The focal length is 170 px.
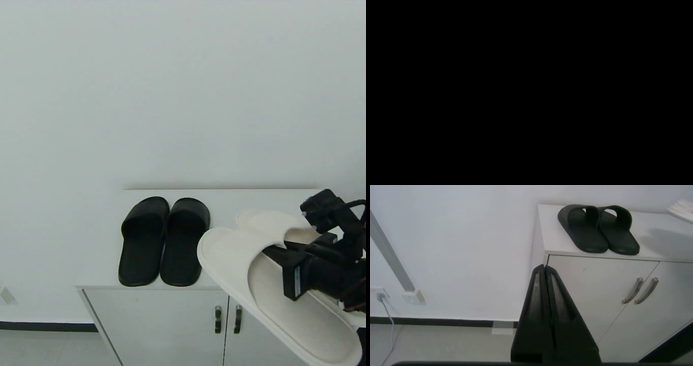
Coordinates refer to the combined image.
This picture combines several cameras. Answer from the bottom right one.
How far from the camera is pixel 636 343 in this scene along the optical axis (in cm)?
63.5

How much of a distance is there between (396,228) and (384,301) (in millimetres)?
471

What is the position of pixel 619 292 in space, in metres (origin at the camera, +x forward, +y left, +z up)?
(0.428, -0.233, -0.041)

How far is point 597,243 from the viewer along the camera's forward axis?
0.342m

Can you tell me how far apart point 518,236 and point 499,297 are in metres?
0.360

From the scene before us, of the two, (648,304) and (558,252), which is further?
(648,304)

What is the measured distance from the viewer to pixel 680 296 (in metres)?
0.455

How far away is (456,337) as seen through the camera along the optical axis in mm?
956

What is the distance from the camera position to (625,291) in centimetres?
42.5

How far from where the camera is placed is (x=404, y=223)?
58.9 cm

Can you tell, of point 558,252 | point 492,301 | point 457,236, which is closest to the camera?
point 558,252

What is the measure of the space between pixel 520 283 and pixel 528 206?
0.357m

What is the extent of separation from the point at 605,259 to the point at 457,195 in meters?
0.492

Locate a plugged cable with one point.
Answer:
[379, 296]

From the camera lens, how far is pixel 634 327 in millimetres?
552

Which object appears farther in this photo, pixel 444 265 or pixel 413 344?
pixel 413 344

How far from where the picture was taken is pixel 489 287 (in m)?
0.804

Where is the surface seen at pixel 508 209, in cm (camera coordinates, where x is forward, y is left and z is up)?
(57.1, 7.3, 23.6)
